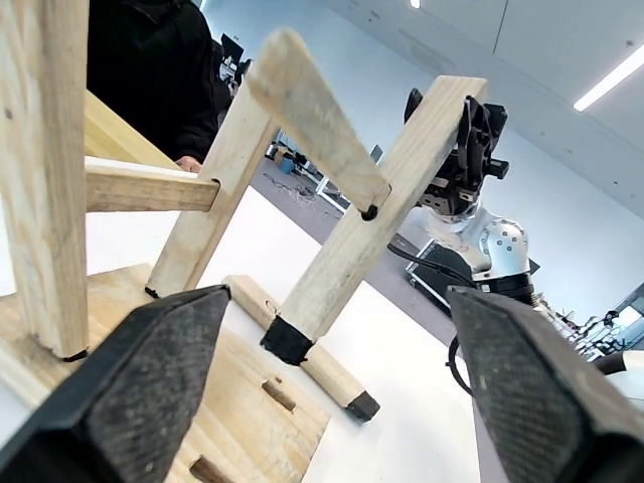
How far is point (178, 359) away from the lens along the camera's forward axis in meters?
0.069

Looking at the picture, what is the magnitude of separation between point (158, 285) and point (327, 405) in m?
0.208

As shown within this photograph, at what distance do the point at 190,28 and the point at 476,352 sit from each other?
1.050m

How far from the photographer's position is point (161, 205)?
0.191 meters

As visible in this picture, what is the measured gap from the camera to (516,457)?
63 millimetres

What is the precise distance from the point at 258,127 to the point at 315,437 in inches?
9.74

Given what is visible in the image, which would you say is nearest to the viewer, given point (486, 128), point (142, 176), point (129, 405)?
point (129, 405)

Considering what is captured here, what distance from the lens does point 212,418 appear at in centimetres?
21.1

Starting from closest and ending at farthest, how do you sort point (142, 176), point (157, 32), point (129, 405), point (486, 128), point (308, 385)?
point (129, 405) → point (142, 176) → point (486, 128) → point (308, 385) → point (157, 32)

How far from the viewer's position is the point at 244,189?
239 mm

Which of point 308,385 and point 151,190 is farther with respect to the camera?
point 308,385

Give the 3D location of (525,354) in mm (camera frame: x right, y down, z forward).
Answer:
(39, 18, 61)

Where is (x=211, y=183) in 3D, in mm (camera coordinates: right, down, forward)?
(-89, -60, 229)

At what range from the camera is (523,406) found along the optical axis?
0.200ft

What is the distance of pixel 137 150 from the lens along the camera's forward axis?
0.610m

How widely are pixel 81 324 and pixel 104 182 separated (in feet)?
0.249

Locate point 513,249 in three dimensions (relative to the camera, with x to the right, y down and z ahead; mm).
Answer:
(201, -16, 336)

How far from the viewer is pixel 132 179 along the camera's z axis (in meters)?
0.162

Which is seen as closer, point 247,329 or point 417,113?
point 417,113

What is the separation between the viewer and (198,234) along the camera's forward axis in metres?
0.249

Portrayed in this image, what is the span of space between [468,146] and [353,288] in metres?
0.134

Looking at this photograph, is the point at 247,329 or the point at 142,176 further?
the point at 247,329

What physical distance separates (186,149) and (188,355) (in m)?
0.913
